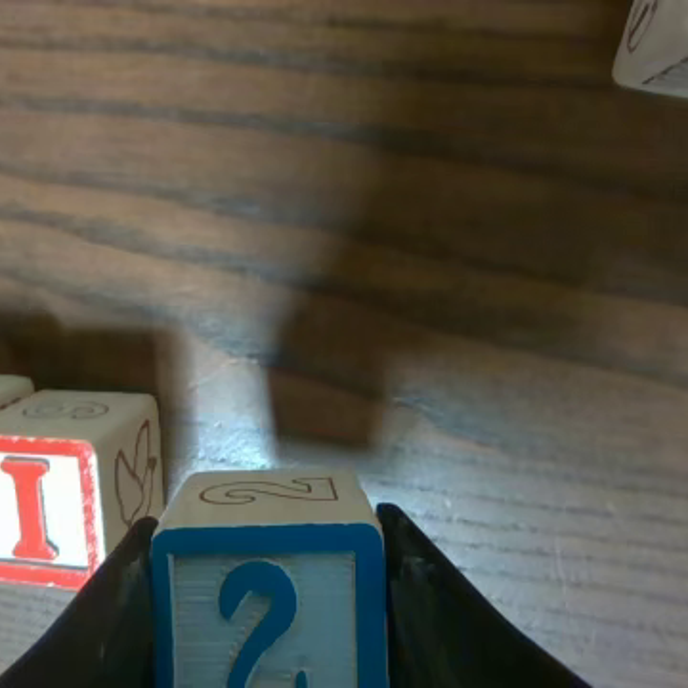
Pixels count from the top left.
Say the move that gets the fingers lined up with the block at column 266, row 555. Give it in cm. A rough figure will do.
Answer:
0 cm to the right; 1 cm up
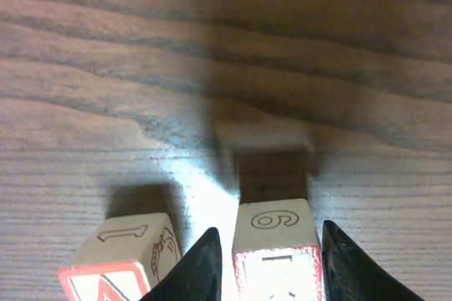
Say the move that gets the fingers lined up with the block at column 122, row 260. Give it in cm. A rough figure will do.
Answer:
5 cm to the left; 0 cm down
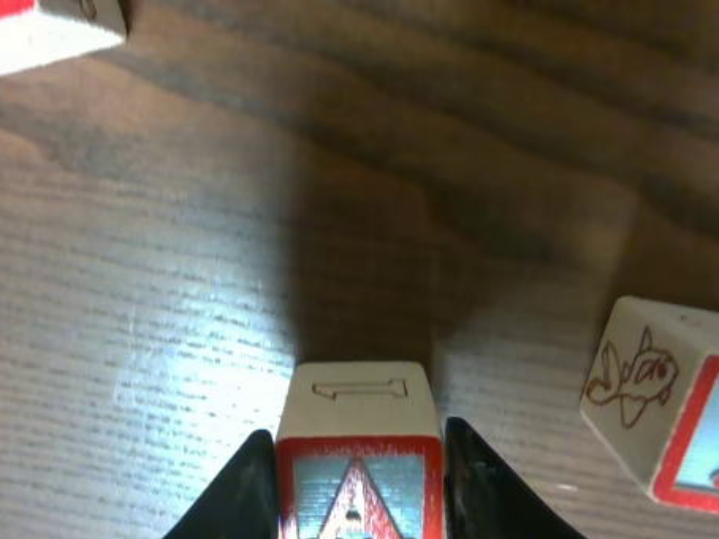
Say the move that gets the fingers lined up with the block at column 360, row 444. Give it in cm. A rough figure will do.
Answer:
0 cm to the right; 1 cm up
